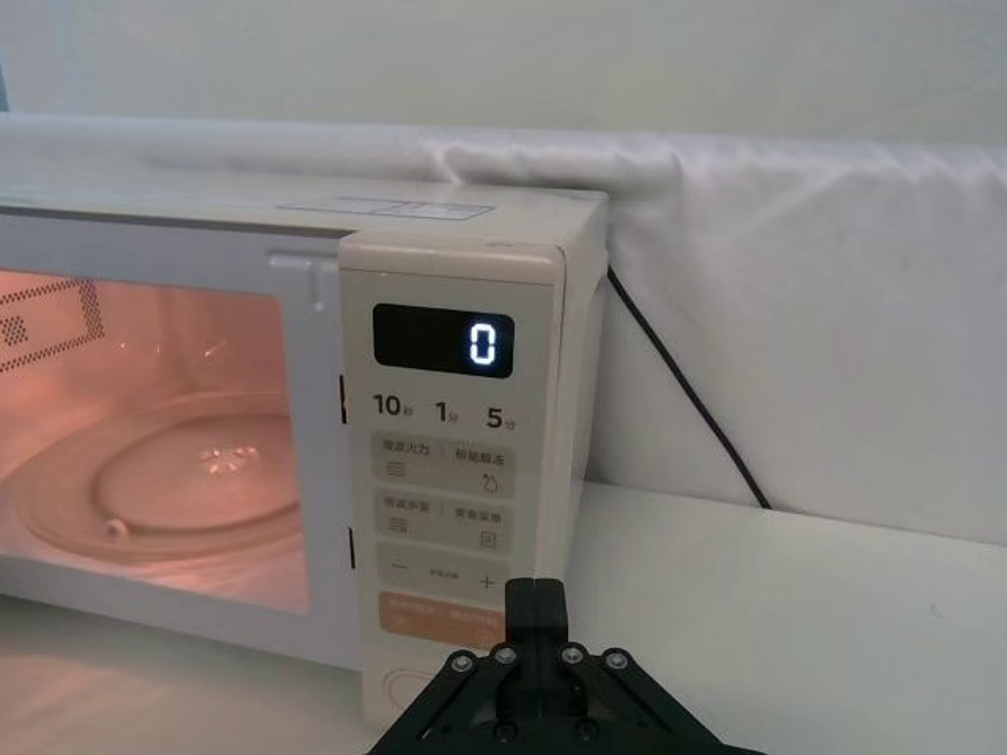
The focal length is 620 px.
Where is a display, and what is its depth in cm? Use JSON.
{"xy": [414, 337], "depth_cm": 22.4}
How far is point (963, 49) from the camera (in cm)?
47.2
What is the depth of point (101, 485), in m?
0.42
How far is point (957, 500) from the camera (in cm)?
48.5
